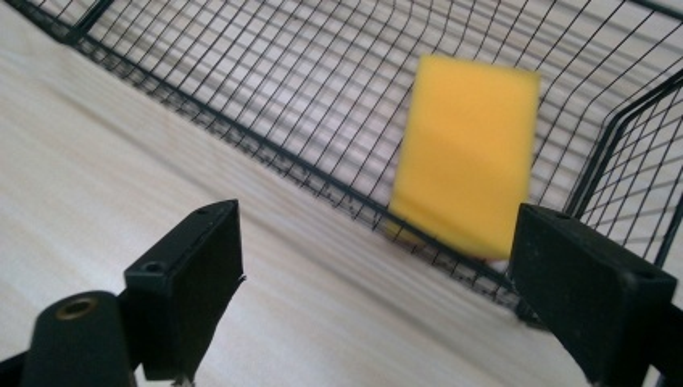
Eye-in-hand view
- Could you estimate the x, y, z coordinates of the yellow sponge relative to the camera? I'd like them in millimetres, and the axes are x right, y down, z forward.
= (66, -11, 188)
